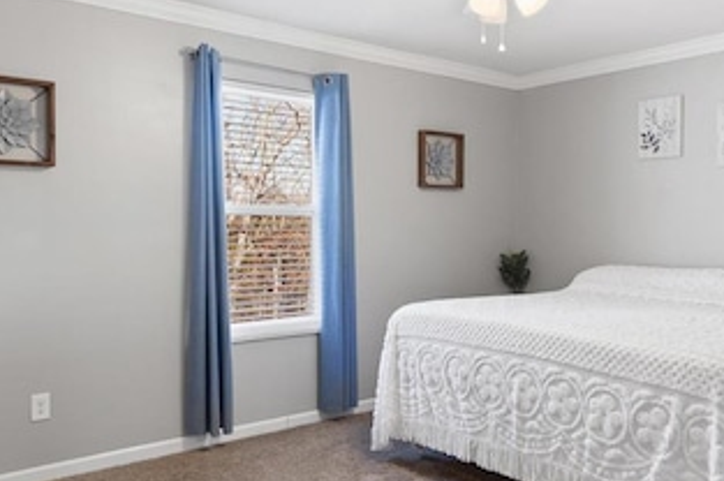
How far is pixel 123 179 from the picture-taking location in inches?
143

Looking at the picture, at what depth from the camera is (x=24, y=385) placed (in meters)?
3.37

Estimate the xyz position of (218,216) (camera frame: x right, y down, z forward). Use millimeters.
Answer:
(-758, -131, 3844)

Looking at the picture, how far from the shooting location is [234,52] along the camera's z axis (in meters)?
4.00

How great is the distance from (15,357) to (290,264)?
158 centimetres

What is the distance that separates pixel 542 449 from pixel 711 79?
265cm

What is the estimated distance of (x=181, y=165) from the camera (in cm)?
382

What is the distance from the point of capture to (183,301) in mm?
3838

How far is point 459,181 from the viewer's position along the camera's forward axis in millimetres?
5039

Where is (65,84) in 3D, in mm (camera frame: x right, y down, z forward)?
(-1405, -745, 3456)

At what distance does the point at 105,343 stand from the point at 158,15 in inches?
66.4

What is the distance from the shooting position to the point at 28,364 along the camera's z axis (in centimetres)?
339

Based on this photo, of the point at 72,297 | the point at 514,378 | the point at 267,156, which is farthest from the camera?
the point at 267,156

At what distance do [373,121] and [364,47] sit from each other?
465mm

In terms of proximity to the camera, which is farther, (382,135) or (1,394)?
(382,135)

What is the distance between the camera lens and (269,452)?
12.5 feet

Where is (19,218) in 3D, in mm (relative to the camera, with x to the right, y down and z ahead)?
(-1562, -103, 3344)

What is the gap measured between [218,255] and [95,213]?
25.4 inches

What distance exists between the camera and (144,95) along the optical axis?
145 inches

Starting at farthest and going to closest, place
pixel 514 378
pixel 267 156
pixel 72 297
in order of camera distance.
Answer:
1. pixel 267 156
2. pixel 72 297
3. pixel 514 378

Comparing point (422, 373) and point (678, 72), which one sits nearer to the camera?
point (422, 373)

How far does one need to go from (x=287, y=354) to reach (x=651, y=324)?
2.11 metres

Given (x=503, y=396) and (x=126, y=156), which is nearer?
(x=503, y=396)
